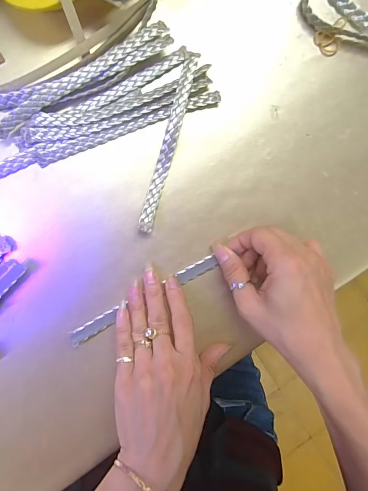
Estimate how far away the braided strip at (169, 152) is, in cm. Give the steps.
Edges: (194, 53), (142, 234)
Real size ≈ 16.8 cm
Size in the image = √((194 − 142)² + (234 − 53)²) = 188 px
Focal length ≈ 340 px
Depth = focal length × real size / size in the image = 340 × 16.8 / 188 = 30.4 cm
